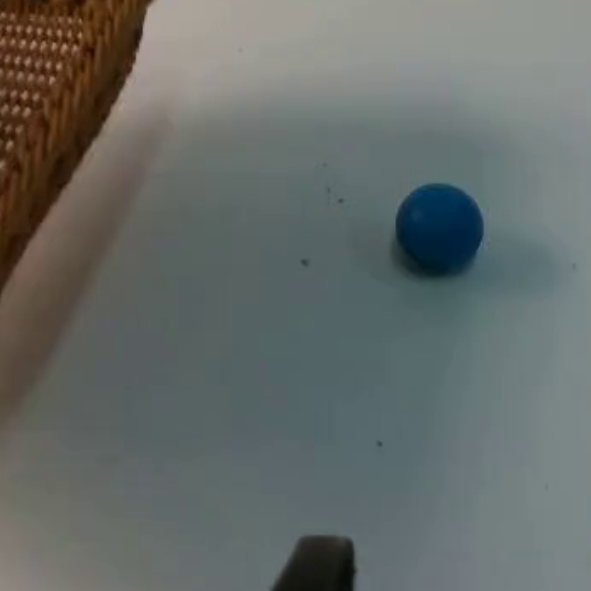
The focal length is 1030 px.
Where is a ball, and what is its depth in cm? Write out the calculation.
Pixel: (442, 228)
Edges: (439, 184), (439, 277)
Apparent size = 277 − 184 = 93 px
Real size ≈ 4.7 cm
Distance from the camera = focal length × real size ÷ apparent size = 1030 × 4.7 ÷ 93 = 52.1 cm
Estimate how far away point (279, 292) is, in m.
0.505
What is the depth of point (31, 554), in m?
0.417
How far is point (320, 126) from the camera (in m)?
0.587
